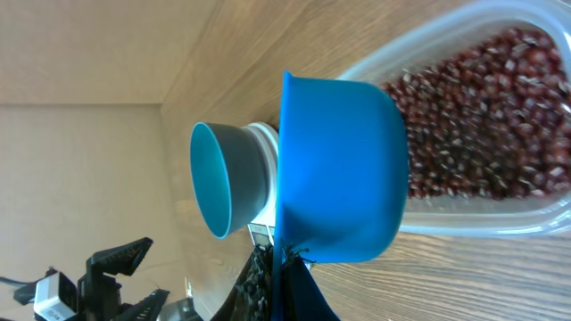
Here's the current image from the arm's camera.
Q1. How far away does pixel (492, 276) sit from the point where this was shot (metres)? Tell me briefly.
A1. The camera is separated from pixel (492, 276) by 0.21 metres.

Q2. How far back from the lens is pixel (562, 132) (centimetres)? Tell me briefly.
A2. The distance between the lens and pixel (562, 132) is 14 centimetres.

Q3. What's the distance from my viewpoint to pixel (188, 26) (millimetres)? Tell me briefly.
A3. Pixel (188, 26) has a depth from the camera of 627 millimetres.

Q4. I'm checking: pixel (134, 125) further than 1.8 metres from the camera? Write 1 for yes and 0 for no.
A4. 0

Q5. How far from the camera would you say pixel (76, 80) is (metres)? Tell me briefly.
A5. From the lens, pixel (76, 80) is about 0.79 metres away.

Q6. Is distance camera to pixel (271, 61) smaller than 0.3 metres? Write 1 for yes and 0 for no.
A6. 0

